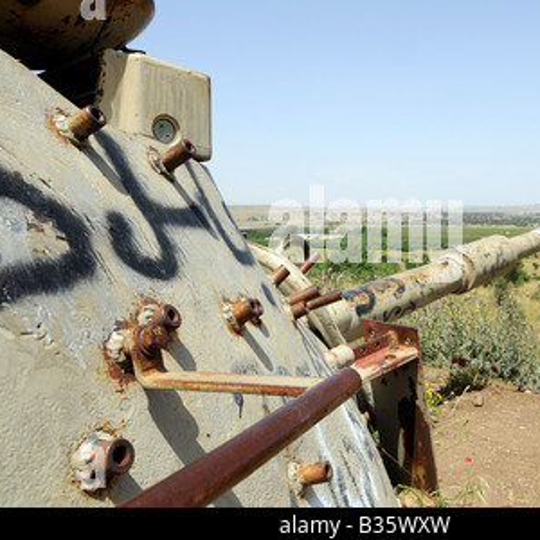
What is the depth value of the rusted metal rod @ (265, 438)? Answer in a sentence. From where the picture was taken, the rusted metal rod @ (265, 438) is about 167.1 cm away.
